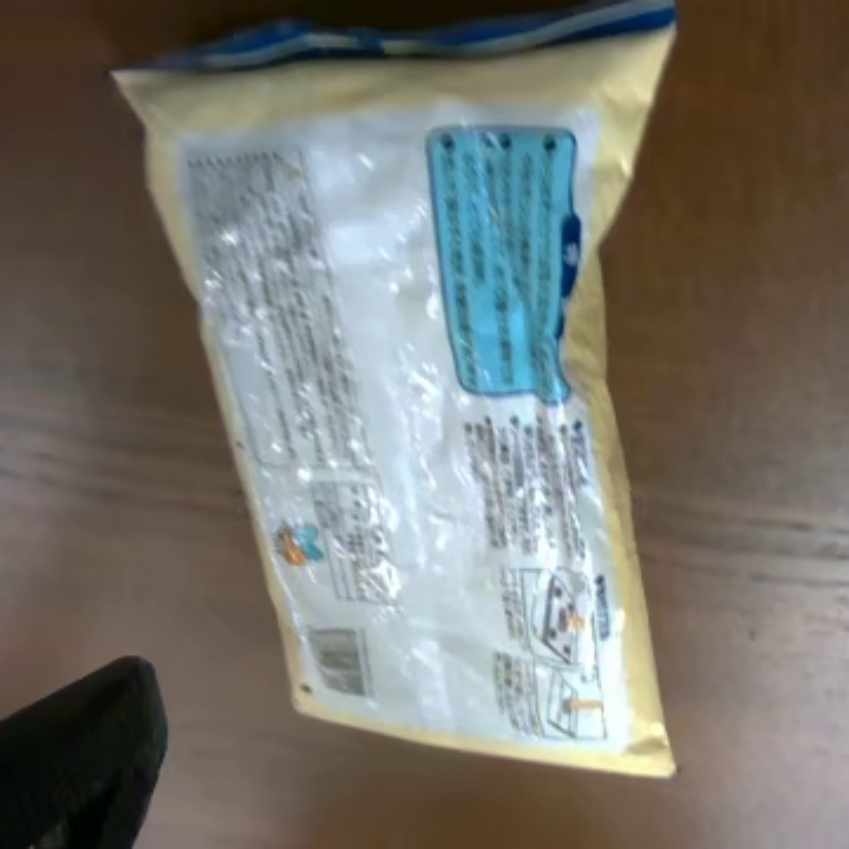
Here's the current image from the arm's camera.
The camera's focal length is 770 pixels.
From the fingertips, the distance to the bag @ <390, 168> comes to 12 centimetres.
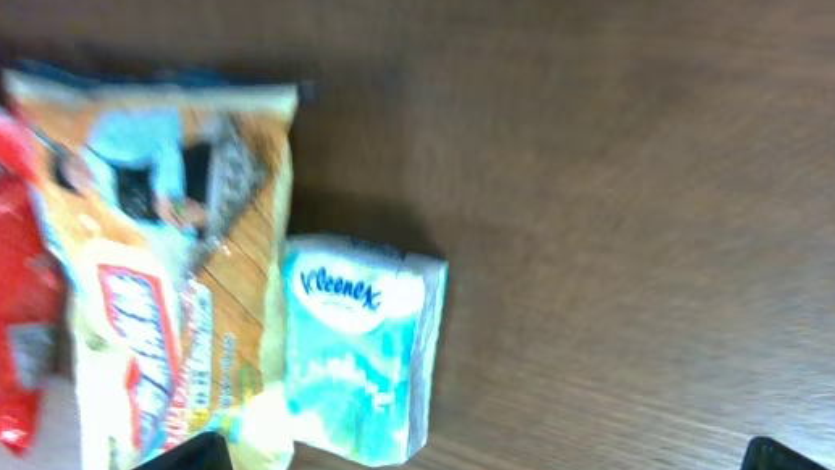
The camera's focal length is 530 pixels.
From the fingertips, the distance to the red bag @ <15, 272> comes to 27 centimetres.
